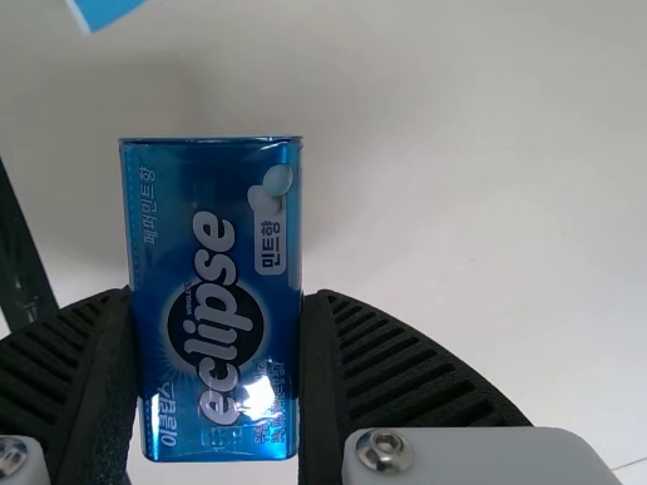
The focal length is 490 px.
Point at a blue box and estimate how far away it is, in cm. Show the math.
Pixel: (213, 221)
Opposite edges: (211, 138), (216, 460)
Apparent size = √((216 - 211)² + (460 - 138)²) = 322 px
Actual size ≈ 7.2 cm
Depth = focal length · actual size / apparent size = 490 · 7.2 / 322 = 11.0 cm
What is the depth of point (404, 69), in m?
0.158
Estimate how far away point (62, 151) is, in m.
0.153
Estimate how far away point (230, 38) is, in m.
0.151
